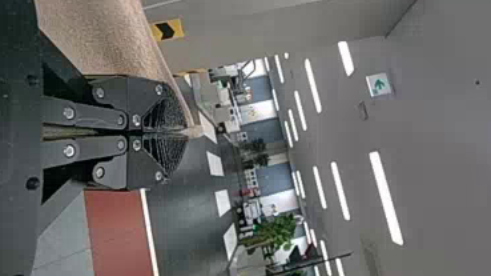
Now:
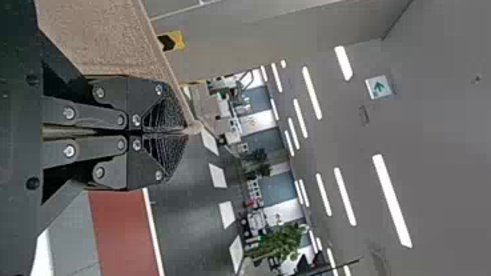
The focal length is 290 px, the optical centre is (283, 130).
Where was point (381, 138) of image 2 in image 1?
[379, 135]
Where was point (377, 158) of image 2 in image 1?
[373, 155]
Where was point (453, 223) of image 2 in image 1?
[444, 224]
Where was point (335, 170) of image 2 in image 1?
[332, 164]
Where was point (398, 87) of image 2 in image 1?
[398, 86]
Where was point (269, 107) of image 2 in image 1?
[270, 97]
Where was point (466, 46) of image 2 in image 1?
[468, 49]
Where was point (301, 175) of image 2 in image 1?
[298, 167]
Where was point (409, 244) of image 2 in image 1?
[400, 242]
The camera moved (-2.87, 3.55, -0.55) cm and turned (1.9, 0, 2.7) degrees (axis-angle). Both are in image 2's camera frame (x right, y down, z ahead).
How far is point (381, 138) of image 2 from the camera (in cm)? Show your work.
Same point in image 1: (379, 135)
Lens distortion: small
Without the rotation = (379, 135) rotated by (-1.9, 0, -2.7) degrees = (379, 140)
Shift in x = 379 - 381 = -2 px, too small to triangulate
Depth ≈ 376.1 cm
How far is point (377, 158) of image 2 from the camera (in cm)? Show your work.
Same point in image 1: (373, 155)
Lens distortion: small
Without the rotation = (373, 155) rotated by (-1.9, 0, -2.7) degrees = (375, 160)
Shift in x = 375 - 377 = -2 px, too small to triangulate
Depth ≈ 393.8 cm
